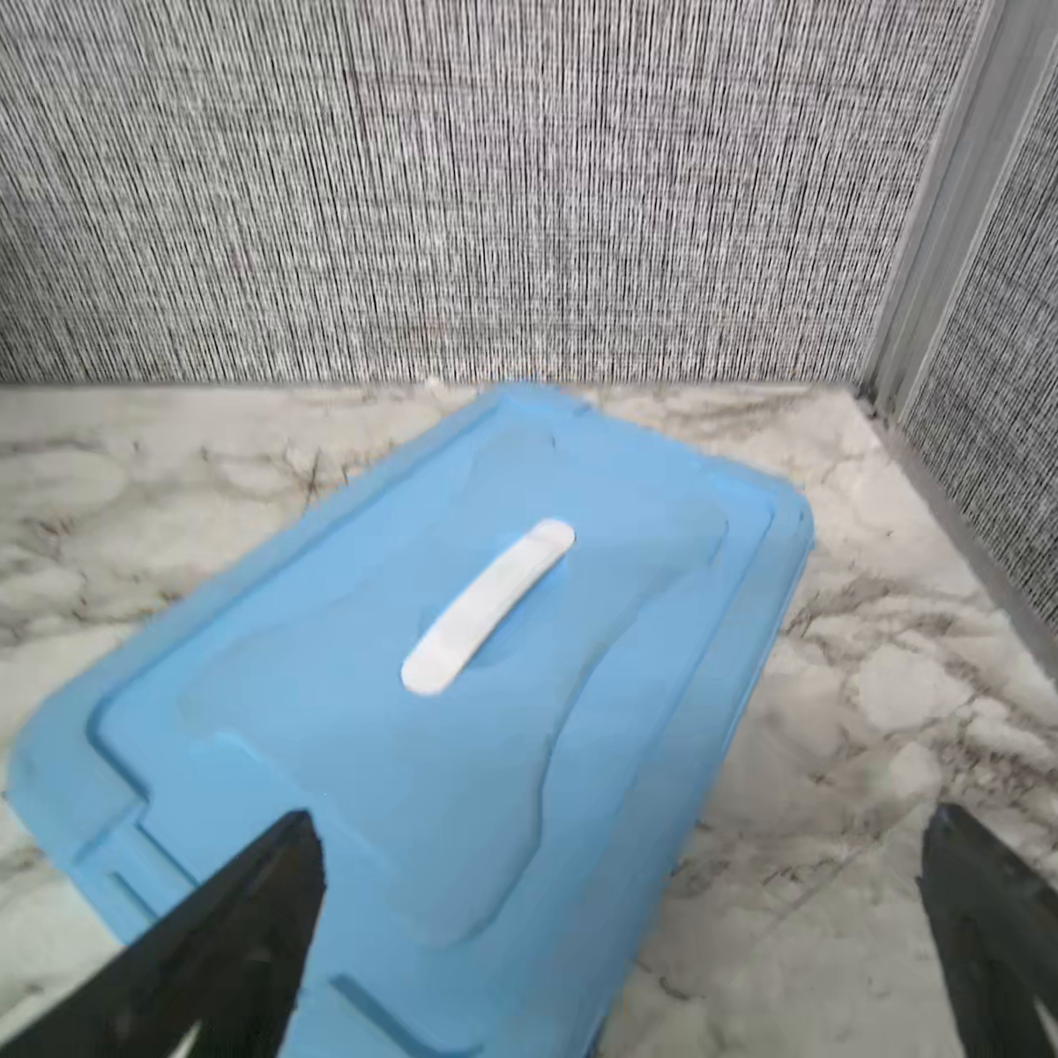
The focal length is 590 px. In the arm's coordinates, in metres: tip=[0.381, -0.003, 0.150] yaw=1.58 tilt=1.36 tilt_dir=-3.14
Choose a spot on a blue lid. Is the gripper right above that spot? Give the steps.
Blue lid: at (387, 733)
Where the gripper would land: (587, 1044)
Gap right in the picture: about -0.082 m
Gap up in the picture: about 0.090 m
Picture right, in the arm's axes = (cos(yaw), sin(yaw)) = (cos(1.58), sin(1.58)) = (-0.009, 1.000)
Picture up, in the arm's axes = (-sin(yaw), cos(yaw)) = (-1.000, -0.009)
Move = gap right * picture right + gap up * picture up = -0.082 * (-0.009, 1.000) + 0.090 * (-1.000, -0.009) = (-0.089, -0.083) m
Target = tip + move = (0.381, -0.003) + (-0.089, -0.083) = (0.292, -0.086) m
Distance to move = sqrt((-0.089)^2 + (-0.083)^2) = 0.122 m
Lined up (within 0.02 m)? 0.122 >= 0.02, so no
